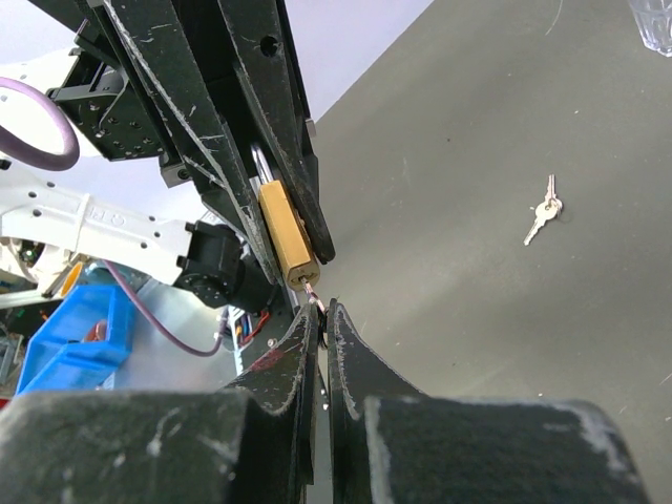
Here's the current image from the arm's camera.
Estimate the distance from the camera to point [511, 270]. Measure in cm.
37.6 centimeters.

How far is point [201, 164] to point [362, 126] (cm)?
47.6 centimeters.

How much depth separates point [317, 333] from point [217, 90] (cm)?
5.3 centimeters.

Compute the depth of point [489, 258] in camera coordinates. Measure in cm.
39.5 centimeters.

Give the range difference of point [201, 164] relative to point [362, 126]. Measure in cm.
-44.0 centimeters.

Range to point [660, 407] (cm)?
27.1 centimeters.

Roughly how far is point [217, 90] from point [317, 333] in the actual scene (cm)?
11.3 centimeters.

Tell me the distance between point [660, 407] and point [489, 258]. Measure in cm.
17.3 centimeters.

